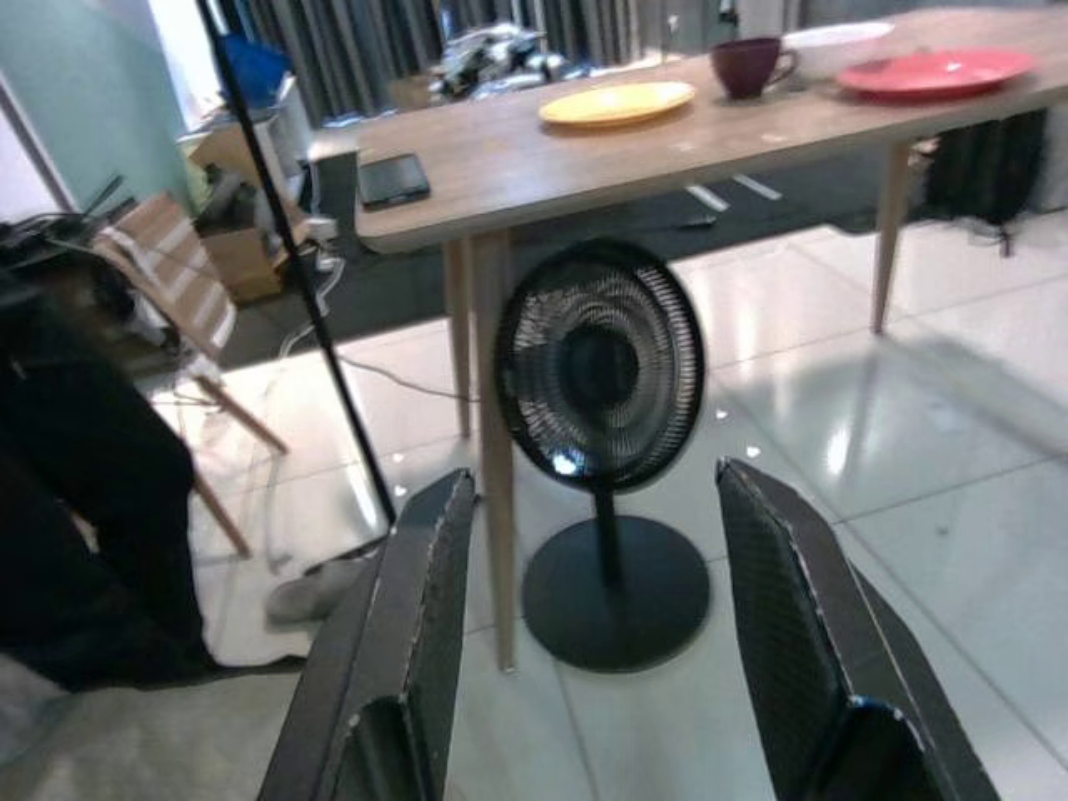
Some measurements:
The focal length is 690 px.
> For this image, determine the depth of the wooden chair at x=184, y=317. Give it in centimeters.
About 111.2 cm
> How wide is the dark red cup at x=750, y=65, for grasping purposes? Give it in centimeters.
About 6.3 cm
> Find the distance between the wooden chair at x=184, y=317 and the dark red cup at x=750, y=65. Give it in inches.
About 36.4 in
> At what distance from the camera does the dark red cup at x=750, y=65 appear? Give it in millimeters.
About 848 mm
